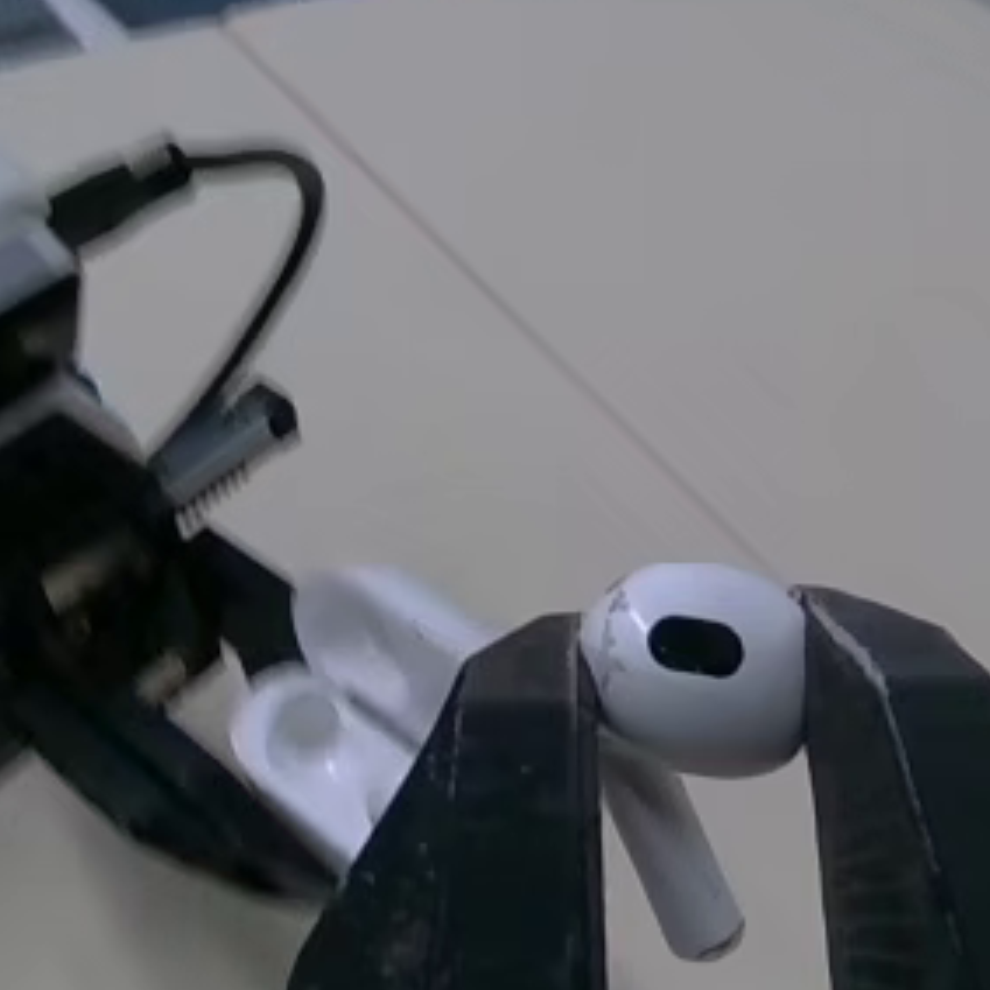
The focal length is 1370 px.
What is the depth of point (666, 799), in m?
0.103
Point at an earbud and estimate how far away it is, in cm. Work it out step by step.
Pixel: (690, 645)
Edges: (692, 564), (692, 771)
Apparent span = 771 - 564 = 207 px
True span ≈ 1.5 cm
Distance = focal length · true span / apparent span = 1370 · 1.5 / 207 = 9.9 cm
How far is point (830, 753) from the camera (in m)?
0.086
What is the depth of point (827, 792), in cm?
8.6
